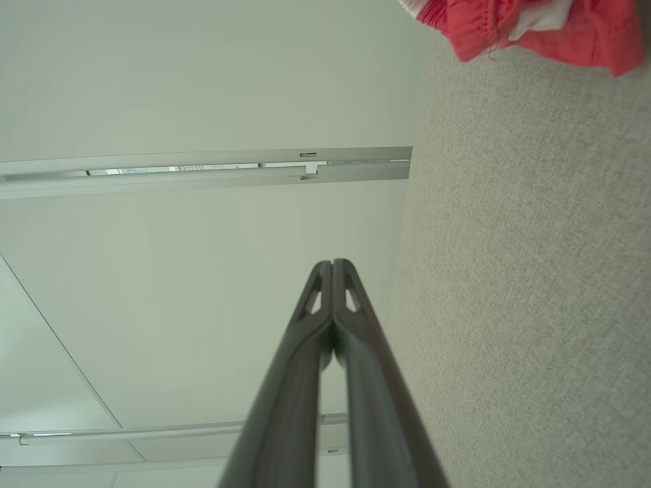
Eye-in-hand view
Prompt: Judging by depth only, is the spot at (649, 349) nearer to the viewer than the spot at (247, 248)? Answer in JSON.
Response: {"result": true}

Prompt: Is it the spot at (306, 203) or the spot at (509, 144) that's closer to the camera? Answer in JSON.
Response: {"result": "spot at (509, 144)"}

Prompt: Need the closer of the spot at (149, 30) and the spot at (574, 120) to the camera. Answer in JSON.
Response: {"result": "spot at (574, 120)"}

Prompt: For this image, determine the depth of the spot at (449, 260). Use m. Answer in JSON.
Response: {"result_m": 0.279}

